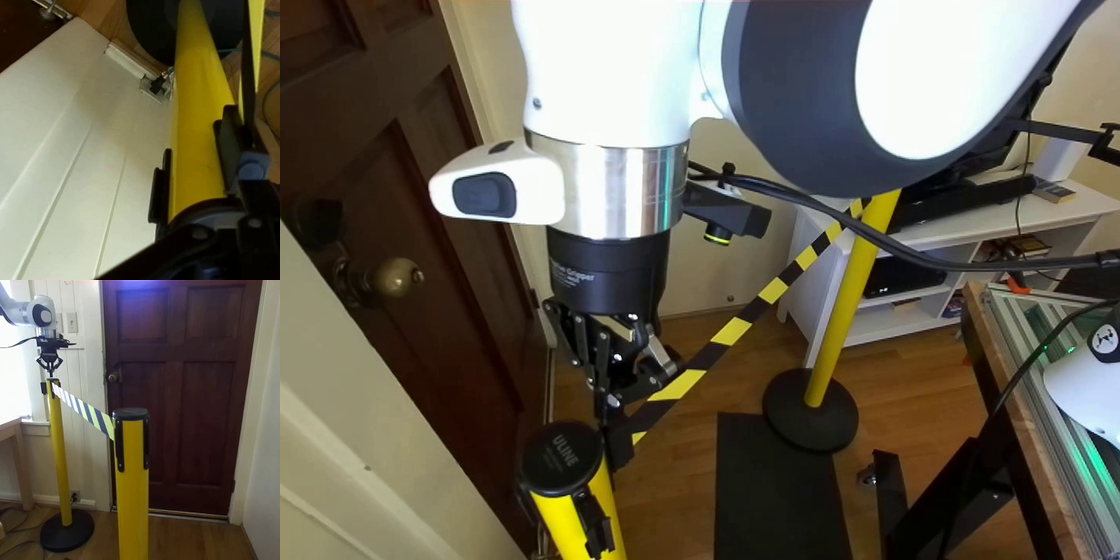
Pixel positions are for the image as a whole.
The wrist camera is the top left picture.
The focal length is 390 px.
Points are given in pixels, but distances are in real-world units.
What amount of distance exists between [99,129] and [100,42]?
47.8 cm

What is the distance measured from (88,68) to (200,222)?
2.789 feet

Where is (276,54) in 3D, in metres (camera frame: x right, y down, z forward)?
(0.419, -0.264, 1.186)

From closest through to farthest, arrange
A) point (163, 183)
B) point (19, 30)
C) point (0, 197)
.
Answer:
point (163, 183) < point (0, 197) < point (19, 30)

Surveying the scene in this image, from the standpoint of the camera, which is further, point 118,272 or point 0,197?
point 0,197

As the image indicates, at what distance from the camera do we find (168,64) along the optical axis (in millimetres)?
1222

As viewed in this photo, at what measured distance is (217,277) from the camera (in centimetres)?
12.0

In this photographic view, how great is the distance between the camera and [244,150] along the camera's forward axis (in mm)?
176

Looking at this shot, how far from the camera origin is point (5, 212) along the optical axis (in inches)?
18.80

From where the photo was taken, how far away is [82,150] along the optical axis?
69.2cm

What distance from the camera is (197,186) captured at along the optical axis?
0.207 metres

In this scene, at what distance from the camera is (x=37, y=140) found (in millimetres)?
625

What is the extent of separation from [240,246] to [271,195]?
4.4 cm

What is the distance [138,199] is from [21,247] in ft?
0.887

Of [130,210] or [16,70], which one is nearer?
[130,210]

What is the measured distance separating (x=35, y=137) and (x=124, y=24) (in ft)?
2.202

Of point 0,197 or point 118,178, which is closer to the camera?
point 0,197

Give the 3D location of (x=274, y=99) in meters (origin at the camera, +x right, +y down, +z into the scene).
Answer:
(0.440, -0.132, 1.249)

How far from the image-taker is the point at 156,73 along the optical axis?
123.8 cm

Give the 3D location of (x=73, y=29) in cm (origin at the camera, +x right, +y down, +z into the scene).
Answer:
(-17.6, -29.7, 110.9)

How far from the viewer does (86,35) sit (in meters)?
1.148

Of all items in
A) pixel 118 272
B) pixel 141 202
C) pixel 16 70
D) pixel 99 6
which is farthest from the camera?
pixel 99 6

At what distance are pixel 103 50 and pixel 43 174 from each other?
659mm
